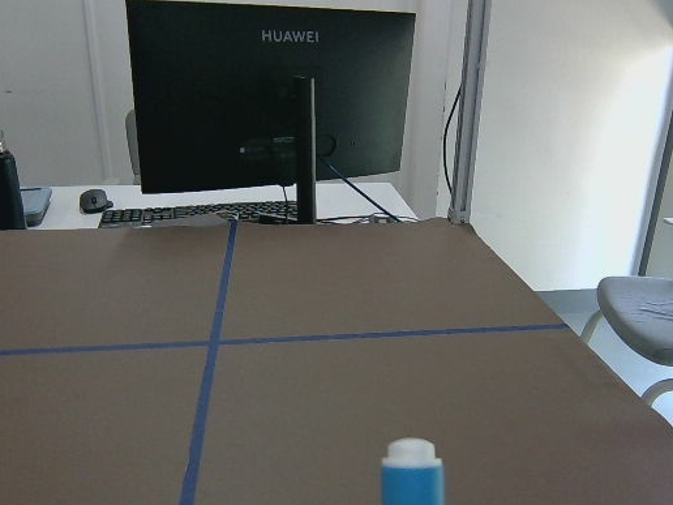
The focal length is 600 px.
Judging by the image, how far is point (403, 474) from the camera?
147 millimetres

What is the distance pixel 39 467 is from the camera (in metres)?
0.464

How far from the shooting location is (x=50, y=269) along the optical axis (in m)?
0.834

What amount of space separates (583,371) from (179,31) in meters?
0.804

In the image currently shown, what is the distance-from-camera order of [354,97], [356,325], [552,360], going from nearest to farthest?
1. [552,360]
2. [356,325]
3. [354,97]

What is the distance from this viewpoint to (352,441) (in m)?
0.493

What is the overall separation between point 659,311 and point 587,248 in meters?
0.975

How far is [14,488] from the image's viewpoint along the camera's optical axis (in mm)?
442

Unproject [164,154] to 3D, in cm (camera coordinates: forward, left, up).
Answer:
(106.8, 29.8, 17.0)

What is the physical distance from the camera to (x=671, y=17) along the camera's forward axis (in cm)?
232.4

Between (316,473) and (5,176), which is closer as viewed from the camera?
(316,473)

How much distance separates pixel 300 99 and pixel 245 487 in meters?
0.742

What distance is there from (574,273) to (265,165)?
1.955m

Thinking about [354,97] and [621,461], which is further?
[354,97]

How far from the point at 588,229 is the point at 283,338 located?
2275mm

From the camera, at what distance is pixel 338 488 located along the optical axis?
443mm

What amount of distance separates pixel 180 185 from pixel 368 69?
423 mm

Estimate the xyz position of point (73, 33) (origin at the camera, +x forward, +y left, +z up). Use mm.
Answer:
(2532, 1075, 897)

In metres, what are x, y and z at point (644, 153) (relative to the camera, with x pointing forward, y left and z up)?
(2.508, -1.307, 0.421)

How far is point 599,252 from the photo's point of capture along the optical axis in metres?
2.647

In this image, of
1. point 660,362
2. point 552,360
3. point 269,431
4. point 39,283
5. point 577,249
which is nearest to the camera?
point 269,431

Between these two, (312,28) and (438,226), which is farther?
(312,28)

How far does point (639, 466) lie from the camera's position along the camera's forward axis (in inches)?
18.30
